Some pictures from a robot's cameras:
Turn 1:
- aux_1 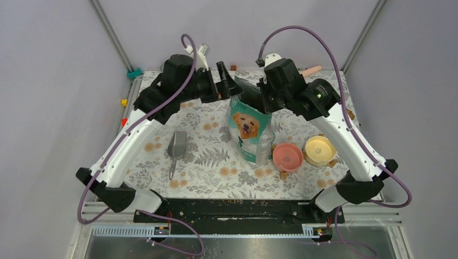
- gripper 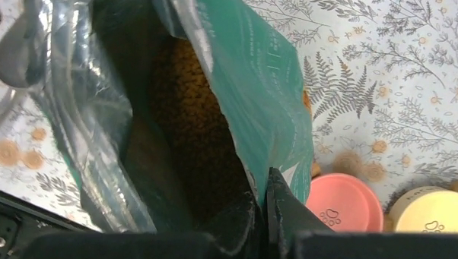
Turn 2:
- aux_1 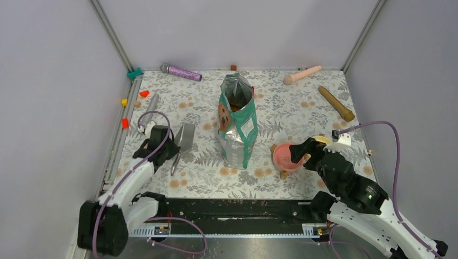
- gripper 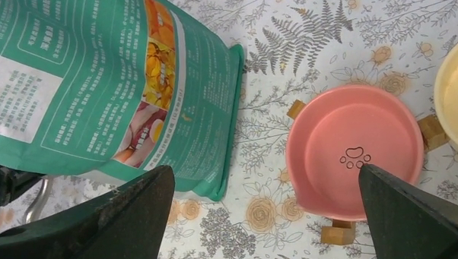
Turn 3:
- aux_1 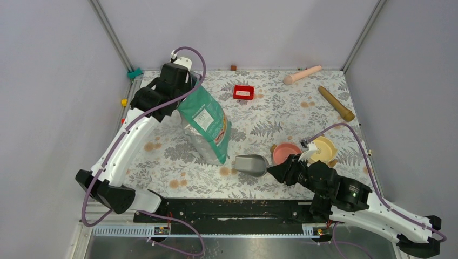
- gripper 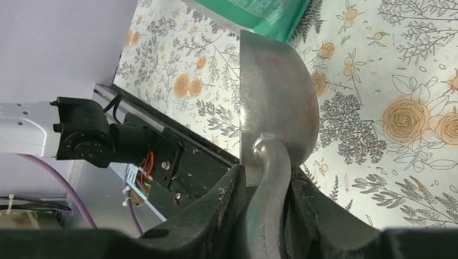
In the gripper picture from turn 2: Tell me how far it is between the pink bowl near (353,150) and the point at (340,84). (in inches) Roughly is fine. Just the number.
4
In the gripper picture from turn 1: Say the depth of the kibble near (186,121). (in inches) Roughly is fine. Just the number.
6
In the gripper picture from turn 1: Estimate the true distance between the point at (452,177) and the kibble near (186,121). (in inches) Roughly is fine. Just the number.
18
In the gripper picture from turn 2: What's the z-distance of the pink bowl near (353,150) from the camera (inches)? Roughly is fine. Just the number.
12
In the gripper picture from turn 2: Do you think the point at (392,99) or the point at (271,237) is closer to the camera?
point at (392,99)
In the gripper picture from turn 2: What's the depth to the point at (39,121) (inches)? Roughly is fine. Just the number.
10
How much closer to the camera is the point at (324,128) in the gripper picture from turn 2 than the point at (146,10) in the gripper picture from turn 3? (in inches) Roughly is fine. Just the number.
13
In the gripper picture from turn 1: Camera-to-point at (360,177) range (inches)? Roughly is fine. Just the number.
18
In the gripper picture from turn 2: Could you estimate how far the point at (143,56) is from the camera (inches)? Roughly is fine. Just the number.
12
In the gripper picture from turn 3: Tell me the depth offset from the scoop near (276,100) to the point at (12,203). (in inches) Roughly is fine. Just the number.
24
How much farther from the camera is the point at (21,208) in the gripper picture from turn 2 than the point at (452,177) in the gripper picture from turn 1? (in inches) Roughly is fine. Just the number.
9
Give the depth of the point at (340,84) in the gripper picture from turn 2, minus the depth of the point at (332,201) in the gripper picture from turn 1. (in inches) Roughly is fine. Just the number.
-3
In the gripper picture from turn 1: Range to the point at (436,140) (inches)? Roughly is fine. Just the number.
18
